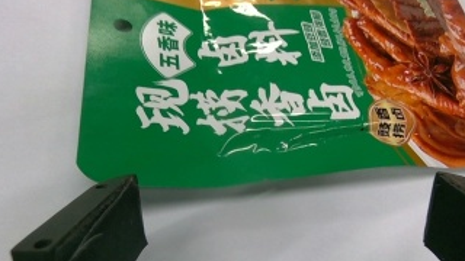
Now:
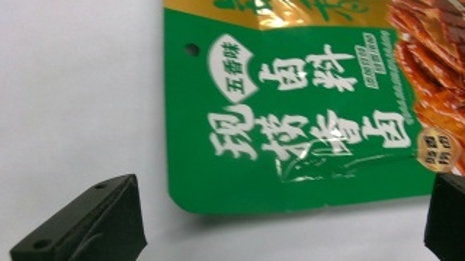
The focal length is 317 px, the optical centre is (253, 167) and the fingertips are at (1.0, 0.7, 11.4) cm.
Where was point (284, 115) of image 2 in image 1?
[223, 91]
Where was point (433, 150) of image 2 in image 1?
[386, 121]
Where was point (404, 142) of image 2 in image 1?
[353, 114]
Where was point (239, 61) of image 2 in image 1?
[175, 38]
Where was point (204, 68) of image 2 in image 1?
[135, 44]
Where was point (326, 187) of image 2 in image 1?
[267, 161]
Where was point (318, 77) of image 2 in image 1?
[261, 52]
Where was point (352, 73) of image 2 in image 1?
[297, 47]
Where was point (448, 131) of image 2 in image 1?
[401, 103]
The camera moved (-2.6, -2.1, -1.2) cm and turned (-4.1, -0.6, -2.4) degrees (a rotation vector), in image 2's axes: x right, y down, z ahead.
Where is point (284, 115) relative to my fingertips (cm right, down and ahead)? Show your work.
In image 1: (223, 91)
Lens distortion: small
Without the rotation = (223, 91) rotated by (4.1, 0.6, 2.4) degrees = (230, 65)
Shift in x = 230 - 284 = -54 px
Pixels from centre = 230 - 253 = -23 px
Depth = (focal length * move right - pixels from centre * move ahead) / shift = (317 * (-2.6) - (-23) * (-1.2)) / (-54) = (-824.2 - 27.6) / (-54) = -851.8 / (-54) = 15.8 cm
Right of the camera = (x - centre x) * depth / focal length = (284 - 253) * 15.8 / 317 = 1.5 cm
Down from the camera = (y - centre y) * depth / focal length = (115 - 167) * 15.8 / 317 = -2.6 cm
Offset = (right, down, depth) - fingertips = (1.5, -2.6, 15.8) - (1.0, 0.7, 11.4) = (0.5, -3.3, 4.4) cm
Between the fingers? no
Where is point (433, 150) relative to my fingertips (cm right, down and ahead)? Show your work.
In image 1: (386, 121)
Lens distortion: small
Without the rotation = (386, 121) rotated by (4.1, 0.6, 2.4) degrees = (394, 103)
Shift in y = 103 - 150 = -47 px
Pixels from centre = 103 - 167 = -64 px
Depth = (focal length * move down - pixels from centre * move ahead) / shift = (317 * (-2.1) - (-64) * (-1.2)) / (-47) = (-665.7 - 76.8) / (-47) = -742.5 / (-47) = 15.8 cm
Right of the camera = (x - centre x) * depth / focal length = (433 - 253) * 15.8 / 317 = 9.0 cm
Down from the camera = (y - centre y) * depth / focal length = (150 - 167) * 15.8 / 317 = -0.8 cm
Offset = (right, down, depth) - fingertips = (9.0, -0.8, 15.8) - (1.0, 0.7, 11.4) = (8.0, -1.5, 4.4) cm
Between the fingers? no
